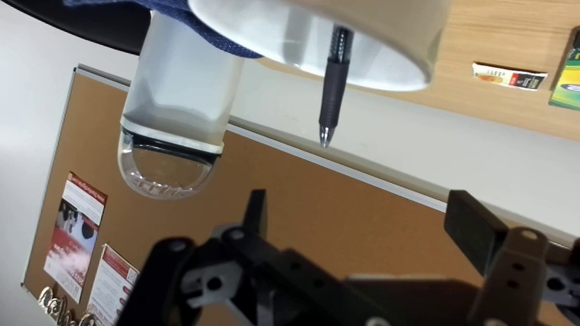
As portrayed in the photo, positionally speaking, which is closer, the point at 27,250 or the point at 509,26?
the point at 509,26

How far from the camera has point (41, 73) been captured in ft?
4.738

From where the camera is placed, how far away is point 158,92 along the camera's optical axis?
0.409 m

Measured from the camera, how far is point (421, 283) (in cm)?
9.4

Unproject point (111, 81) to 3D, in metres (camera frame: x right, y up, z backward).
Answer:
(-0.666, 0.304, -1.223)

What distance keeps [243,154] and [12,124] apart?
1.325 metres

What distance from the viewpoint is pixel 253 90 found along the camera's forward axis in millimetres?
922

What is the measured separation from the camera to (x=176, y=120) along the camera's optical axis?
0.421 meters

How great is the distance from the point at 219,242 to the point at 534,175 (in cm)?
68.0

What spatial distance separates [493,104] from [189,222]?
837 mm

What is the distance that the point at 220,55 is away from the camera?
0.425 meters

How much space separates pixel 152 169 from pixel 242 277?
1.097 ft

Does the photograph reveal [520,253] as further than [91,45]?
No

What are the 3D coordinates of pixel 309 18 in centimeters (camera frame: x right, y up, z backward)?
(0.8, 7.0, -16.0)

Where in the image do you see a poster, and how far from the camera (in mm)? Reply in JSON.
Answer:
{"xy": [74, 236], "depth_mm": 1272}

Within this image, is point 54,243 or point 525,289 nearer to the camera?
point 525,289

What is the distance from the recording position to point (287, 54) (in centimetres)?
16.8

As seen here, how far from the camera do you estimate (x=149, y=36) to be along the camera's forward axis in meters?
0.423
